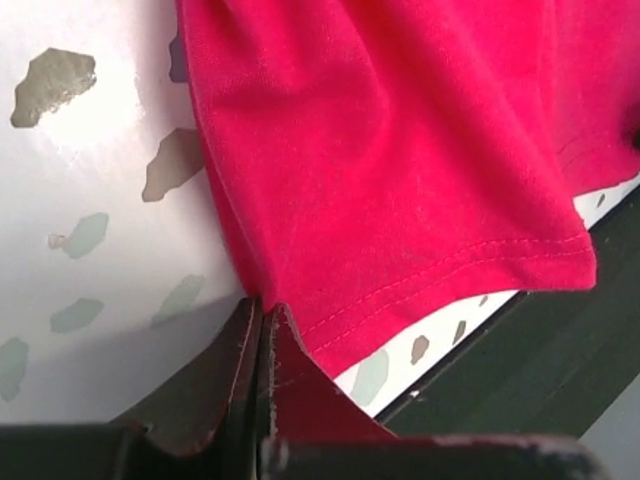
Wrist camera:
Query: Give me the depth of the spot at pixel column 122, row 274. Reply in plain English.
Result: The spot at pixel column 122, row 274 sits about 127 millimetres away.
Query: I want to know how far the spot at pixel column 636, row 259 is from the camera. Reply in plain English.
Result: 276 millimetres, roughly.
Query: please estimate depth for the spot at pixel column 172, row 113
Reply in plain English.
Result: Close to 122 millimetres.
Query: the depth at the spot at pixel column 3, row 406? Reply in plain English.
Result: 120 millimetres from the camera.
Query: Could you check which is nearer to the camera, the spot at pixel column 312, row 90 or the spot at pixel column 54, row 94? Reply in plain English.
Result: Closer: the spot at pixel column 54, row 94
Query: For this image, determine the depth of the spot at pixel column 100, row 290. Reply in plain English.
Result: That's 125 millimetres.
